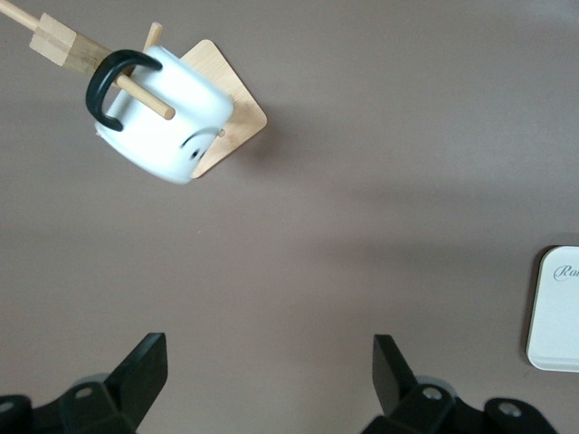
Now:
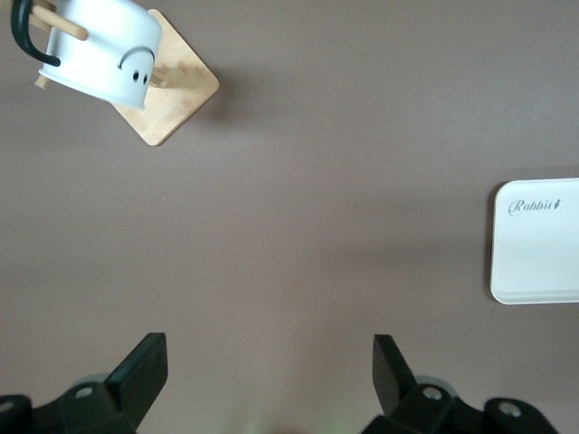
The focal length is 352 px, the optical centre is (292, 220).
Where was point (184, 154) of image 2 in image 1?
[223, 188]
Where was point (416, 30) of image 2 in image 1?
[477, 83]
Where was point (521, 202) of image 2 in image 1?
[568, 267]
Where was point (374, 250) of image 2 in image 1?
[409, 303]
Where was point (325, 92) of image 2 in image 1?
[376, 139]
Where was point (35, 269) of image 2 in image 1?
[61, 291]
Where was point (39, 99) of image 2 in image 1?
[80, 121]
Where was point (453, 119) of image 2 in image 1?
[506, 177]
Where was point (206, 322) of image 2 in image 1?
[230, 359]
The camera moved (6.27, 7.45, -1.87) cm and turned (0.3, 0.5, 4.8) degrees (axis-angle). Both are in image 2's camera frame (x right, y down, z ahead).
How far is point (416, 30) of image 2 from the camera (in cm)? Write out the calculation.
Match in image 1: (477, 83)
Lens distortion: small
Corrected for the turn = (477, 83) rotated by (-0.3, -0.5, -4.8) degrees = (461, 71)
Disparity in x = 461 − 416 = 45 px
Pixels from centre = 461 − 292 = 169 px
Depth = (focal length × move right − pixels from centre × move ahead) / disparity = (352 × 6.27 − 169 × (-1.87)) / 45 = (2207.04 − (-316.03)) / 45 = 2523.07 / 45 = 56.1 cm
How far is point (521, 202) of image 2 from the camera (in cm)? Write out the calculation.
Match in image 1: (568, 267)
Lens distortion: small
Corrected for the turn = (568, 267) rotated by (-0.3, -0.5, -4.8) degrees = (566, 246)
Disparity in x = 566 − 521 = 45 px
Pixels from centre = 566 − 292 = 274 px
Depth = (focal length × move right − pixels from centre × move ahead) / disparity = (352 × 6.27 − 274 × (-1.87)) / 45 = (2207.04 − (-512.38)) / 45 = 2719.42 / 45 = 60.4 cm
